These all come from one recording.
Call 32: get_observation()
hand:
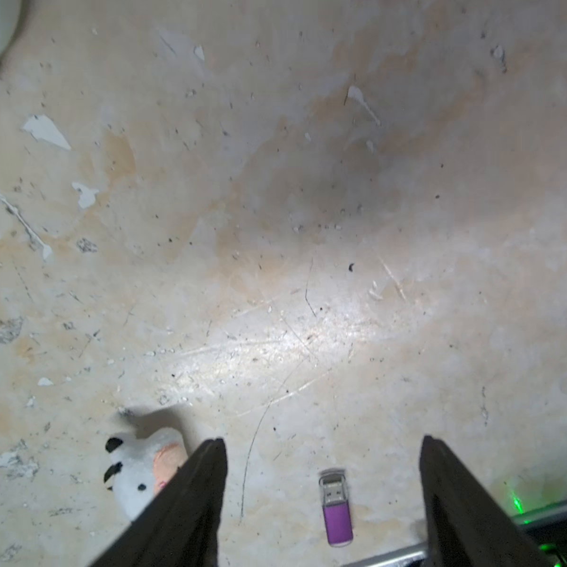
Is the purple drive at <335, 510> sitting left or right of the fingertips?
Right.
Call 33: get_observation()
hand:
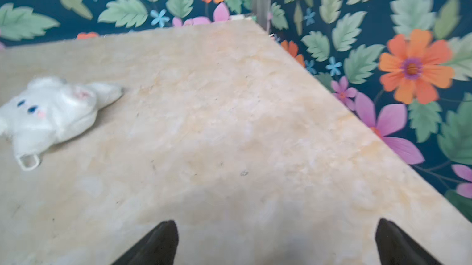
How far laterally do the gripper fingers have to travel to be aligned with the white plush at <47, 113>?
Left: 20.3 cm.
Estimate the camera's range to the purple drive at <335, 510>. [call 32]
20.4 cm.
